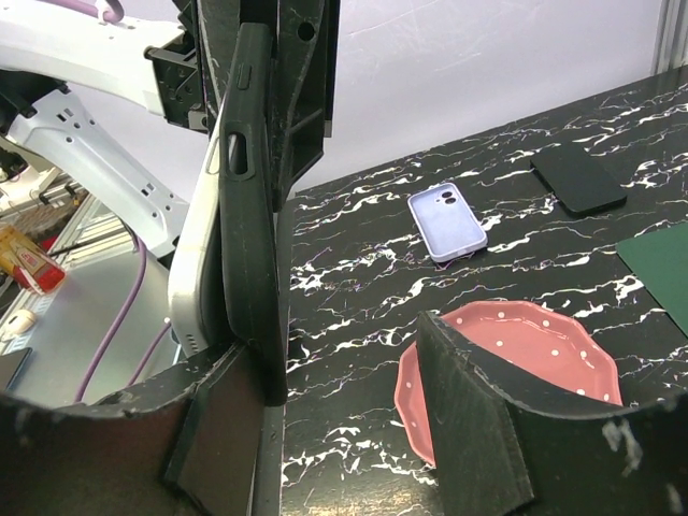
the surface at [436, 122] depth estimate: 76.1 cm
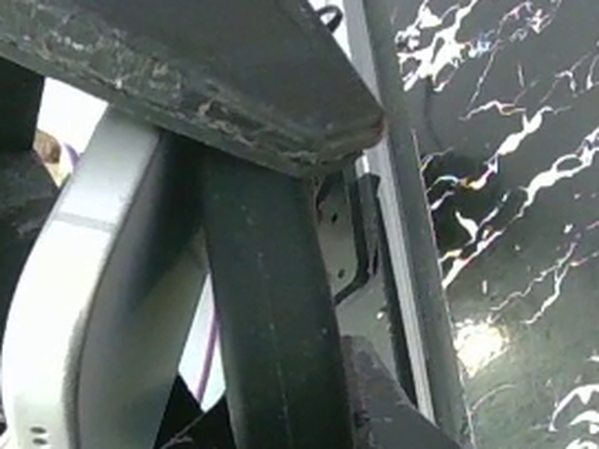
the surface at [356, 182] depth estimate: 53.3 cm
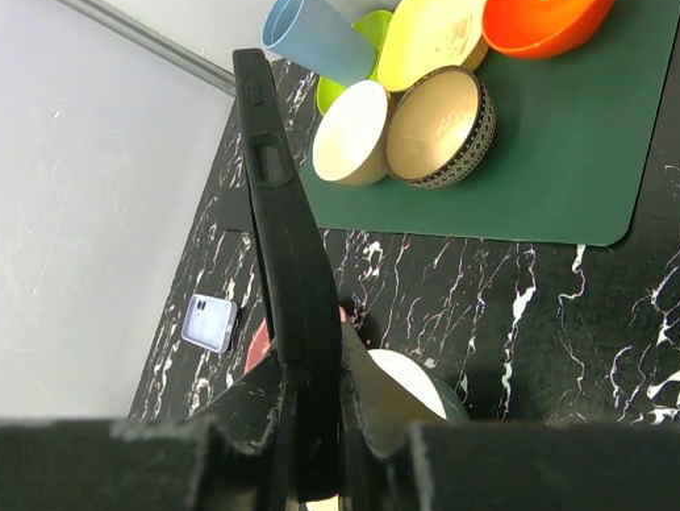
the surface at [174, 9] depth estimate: 82.9 cm
